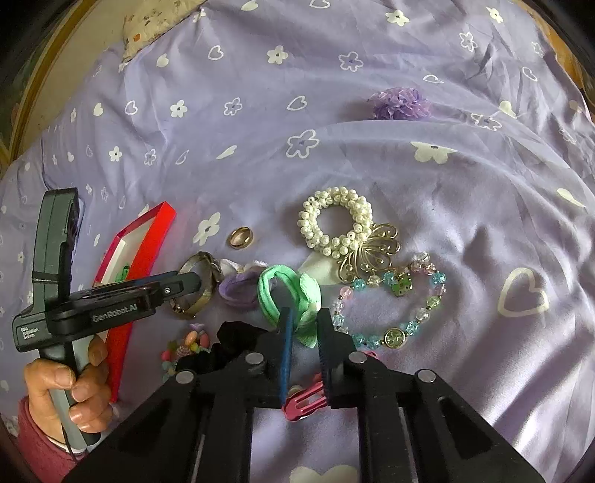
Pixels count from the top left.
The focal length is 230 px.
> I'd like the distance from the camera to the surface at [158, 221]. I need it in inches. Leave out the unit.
10.7
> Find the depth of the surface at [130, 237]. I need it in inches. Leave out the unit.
14.0
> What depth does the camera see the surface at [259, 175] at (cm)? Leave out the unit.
24.6
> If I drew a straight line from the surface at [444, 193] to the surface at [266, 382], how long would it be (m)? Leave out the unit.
0.162
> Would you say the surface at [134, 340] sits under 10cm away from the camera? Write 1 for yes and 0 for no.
0
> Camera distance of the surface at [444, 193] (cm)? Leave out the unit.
13.9
